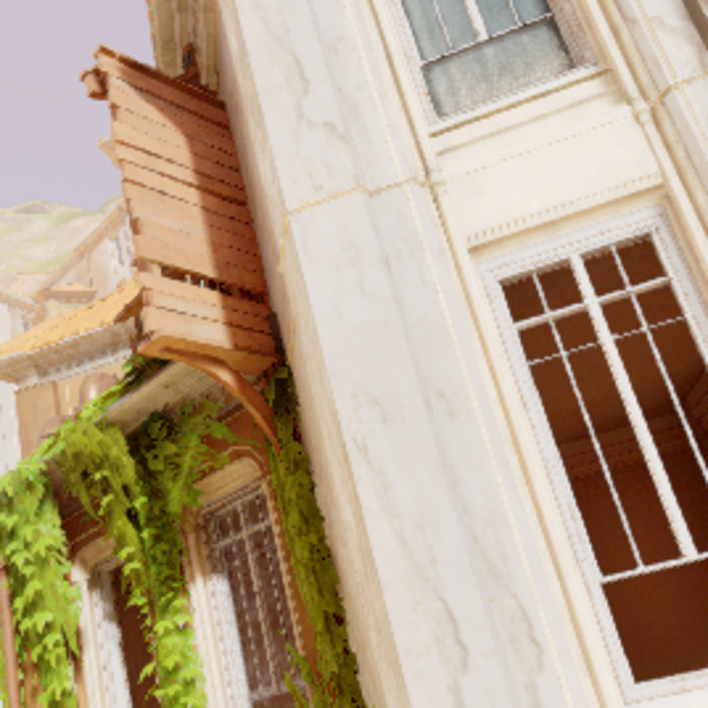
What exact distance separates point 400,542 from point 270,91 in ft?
10.7

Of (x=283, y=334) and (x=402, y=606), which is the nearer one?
(x=402, y=606)

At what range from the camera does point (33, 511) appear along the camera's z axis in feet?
32.2

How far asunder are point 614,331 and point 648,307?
47 centimetres

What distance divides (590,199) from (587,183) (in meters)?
0.11

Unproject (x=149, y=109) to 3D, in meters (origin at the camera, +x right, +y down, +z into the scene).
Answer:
(-2.05, -2.38, 8.32)

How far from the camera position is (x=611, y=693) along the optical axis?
4.41 metres

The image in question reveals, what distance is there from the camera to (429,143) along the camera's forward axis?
5847 mm

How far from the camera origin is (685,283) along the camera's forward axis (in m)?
5.27

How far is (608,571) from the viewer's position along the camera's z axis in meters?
11.9

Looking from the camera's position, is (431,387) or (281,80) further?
(281,80)

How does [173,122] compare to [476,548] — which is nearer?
[476,548]

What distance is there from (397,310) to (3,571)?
24.4ft

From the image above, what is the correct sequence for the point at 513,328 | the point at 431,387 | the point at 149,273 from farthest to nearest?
the point at 149,273 → the point at 513,328 → the point at 431,387

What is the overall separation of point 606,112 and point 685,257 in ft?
3.63

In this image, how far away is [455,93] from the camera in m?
6.33

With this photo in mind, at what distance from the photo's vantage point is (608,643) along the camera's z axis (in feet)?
15.2

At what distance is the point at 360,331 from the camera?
5.19 m

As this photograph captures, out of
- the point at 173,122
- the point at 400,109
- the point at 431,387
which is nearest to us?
the point at 431,387

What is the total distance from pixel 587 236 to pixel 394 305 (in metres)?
1.31

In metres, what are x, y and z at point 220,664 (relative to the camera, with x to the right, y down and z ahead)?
(-1.41, 3.23, 8.46)

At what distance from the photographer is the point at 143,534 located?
8915 mm

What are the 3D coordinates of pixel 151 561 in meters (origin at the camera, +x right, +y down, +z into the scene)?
(-2.22, 2.27, 8.88)
